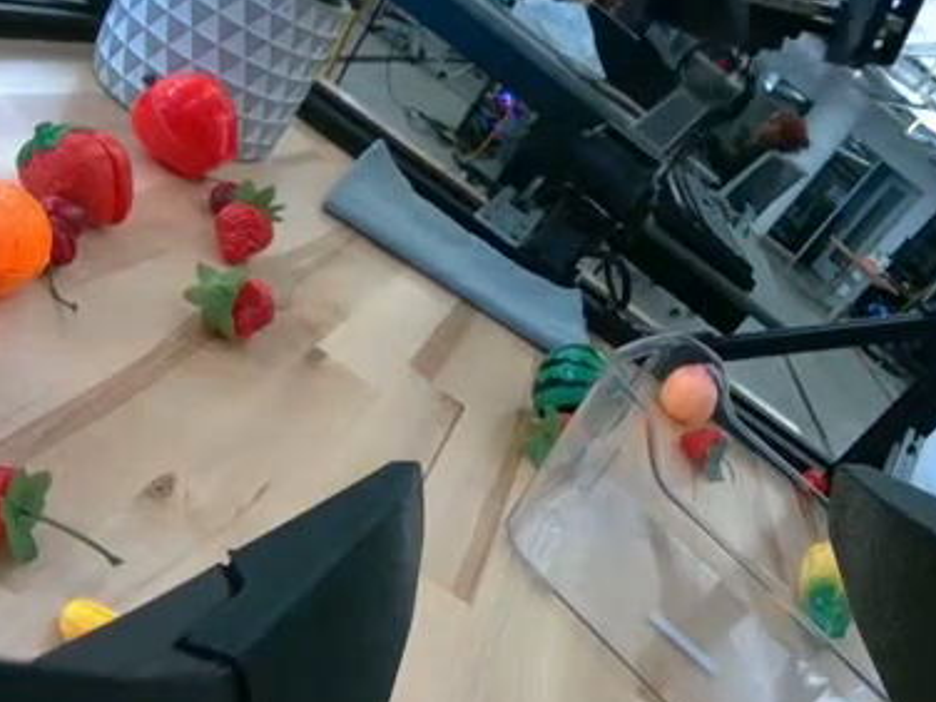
To have my jaws aim straight at the red tomato at <182, 115>, which way in my camera view: up or down?
Up.

how far is the red tomato at <182, 115> in front of gripper along the direction its pointing
No need to be exact. Say it as you would aloud.
Thirty-two centimetres.

How far are the gripper fingertips from the red strawberry at <232, 297>? No need to be exact. Say it as you would aloud.
Twenty-seven centimetres.

How far do I need to slide sideways to line up with the red tomato at <182, 115>? No need to be exact. Say it as you would aloud.
Left: twenty centimetres.

